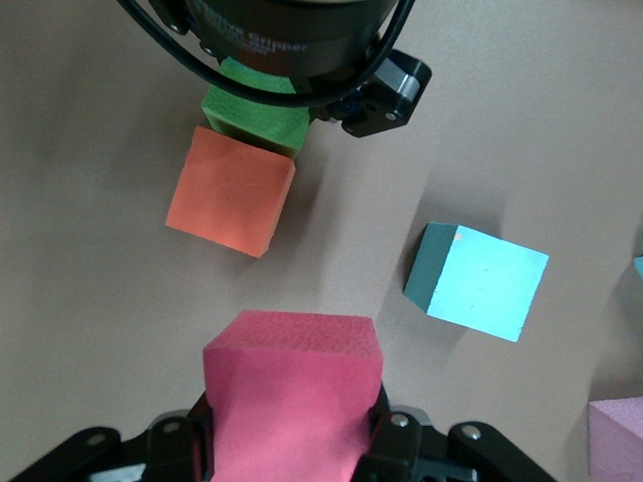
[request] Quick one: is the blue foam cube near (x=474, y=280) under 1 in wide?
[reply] no
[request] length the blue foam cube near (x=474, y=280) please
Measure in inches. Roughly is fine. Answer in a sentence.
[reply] A ruler laid along the blue foam cube near (x=474, y=280) would read about 3 in.
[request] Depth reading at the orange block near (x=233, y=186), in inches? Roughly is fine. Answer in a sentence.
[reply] The range from the camera to the orange block near (x=233, y=186) is 9 in.
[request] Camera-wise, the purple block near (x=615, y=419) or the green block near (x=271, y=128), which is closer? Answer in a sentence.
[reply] Comparing the purple block near (x=615, y=419) with the green block near (x=271, y=128), the nearer to the camera is the green block.
